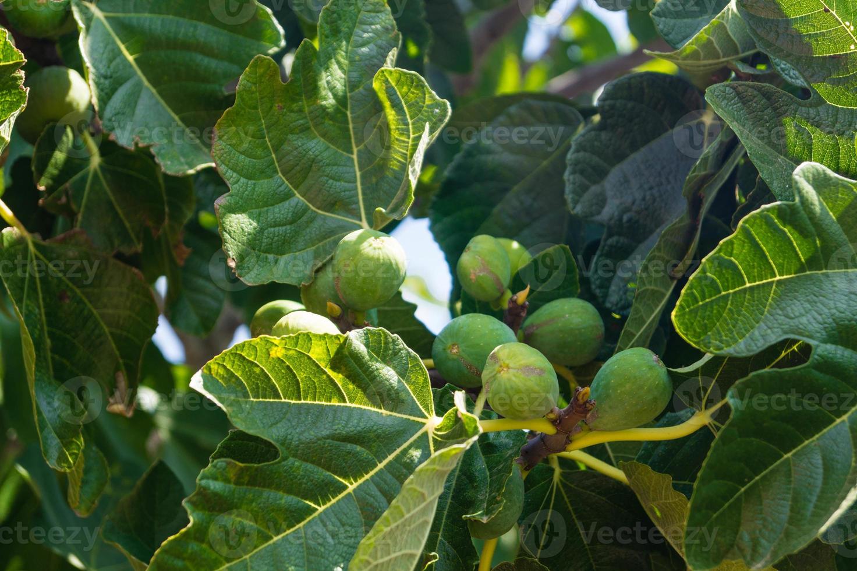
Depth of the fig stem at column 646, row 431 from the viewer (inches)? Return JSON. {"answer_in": 20.9}
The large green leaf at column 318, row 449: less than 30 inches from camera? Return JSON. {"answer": true}
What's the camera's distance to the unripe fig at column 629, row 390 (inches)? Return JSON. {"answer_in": 20.2}
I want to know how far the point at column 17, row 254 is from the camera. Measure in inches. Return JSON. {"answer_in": 25.2}
